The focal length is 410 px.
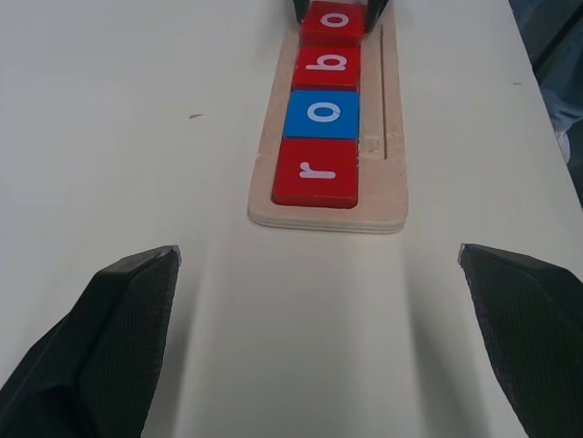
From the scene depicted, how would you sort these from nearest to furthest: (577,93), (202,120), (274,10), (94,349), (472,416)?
1. (94,349)
2. (472,416)
3. (202,120)
4. (274,10)
5. (577,93)

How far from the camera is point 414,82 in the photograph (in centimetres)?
21.1

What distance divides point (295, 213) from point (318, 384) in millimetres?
63

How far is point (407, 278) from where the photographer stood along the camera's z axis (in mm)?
149

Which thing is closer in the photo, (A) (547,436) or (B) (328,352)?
(A) (547,436)

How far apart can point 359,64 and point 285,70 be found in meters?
0.04

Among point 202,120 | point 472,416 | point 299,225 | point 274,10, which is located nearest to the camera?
point 472,416

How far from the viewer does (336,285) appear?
0.490 ft

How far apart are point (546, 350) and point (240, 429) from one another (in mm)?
90

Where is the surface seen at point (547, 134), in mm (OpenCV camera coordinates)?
(118, -39, 189)

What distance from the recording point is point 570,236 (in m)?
0.16

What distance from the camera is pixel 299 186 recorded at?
0.524 feet

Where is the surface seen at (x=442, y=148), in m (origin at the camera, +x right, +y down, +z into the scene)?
(0.067, -0.031, 0.184)

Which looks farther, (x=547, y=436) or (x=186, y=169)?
(x=186, y=169)

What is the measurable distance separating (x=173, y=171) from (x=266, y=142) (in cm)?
4.4

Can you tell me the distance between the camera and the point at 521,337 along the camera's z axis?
7.7cm

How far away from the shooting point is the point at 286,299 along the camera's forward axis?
0.15 metres

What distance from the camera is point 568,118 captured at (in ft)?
3.07

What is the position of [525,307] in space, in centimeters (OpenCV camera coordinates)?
(4.4, 1.7, 7.7)

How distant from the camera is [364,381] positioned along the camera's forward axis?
0.13 meters

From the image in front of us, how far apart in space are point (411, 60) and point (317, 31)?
0.05 metres

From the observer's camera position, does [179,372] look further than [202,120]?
No
